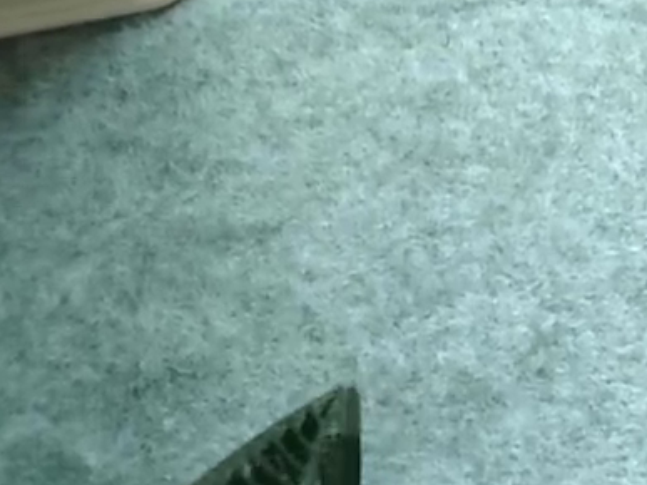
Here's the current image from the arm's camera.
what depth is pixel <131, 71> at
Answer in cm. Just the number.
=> 18.6
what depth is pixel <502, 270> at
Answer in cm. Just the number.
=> 16.7
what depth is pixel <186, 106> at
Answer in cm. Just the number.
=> 18.3
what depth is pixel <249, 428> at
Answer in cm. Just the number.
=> 16.0
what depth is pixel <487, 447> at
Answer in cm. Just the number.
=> 15.7
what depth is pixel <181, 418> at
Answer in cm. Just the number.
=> 16.1
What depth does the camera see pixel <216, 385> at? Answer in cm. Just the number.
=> 16.3
